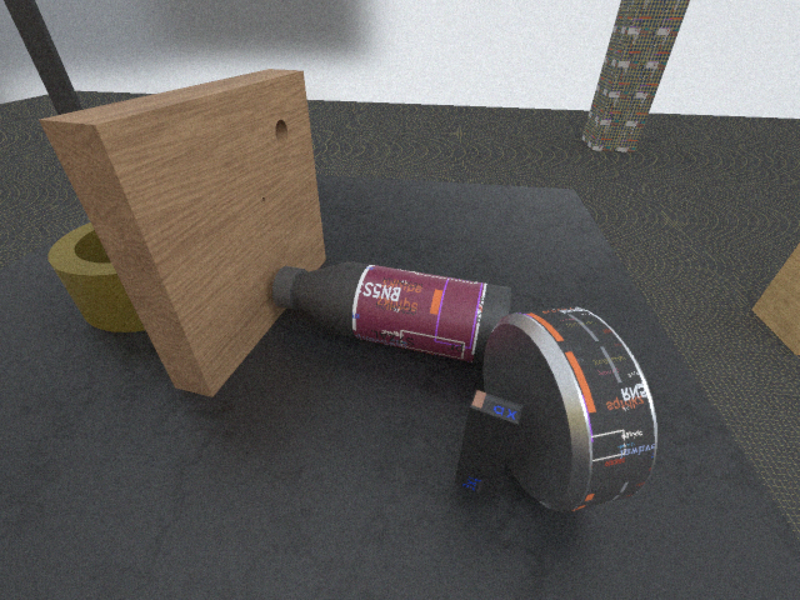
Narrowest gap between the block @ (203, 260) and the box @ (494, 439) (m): 0.147m
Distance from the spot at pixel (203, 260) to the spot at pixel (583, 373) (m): 0.186m
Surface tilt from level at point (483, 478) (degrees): 90 deg
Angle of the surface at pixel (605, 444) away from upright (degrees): 34 deg
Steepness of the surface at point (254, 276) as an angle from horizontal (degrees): 90 deg
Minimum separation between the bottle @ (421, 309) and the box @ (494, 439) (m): 0.059m
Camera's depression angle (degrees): 37 deg
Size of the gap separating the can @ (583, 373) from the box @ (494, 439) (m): 0.006m
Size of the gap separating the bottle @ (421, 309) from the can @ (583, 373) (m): 0.008m
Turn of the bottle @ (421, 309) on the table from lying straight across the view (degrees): 16 deg
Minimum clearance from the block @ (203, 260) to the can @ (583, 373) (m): 0.150m
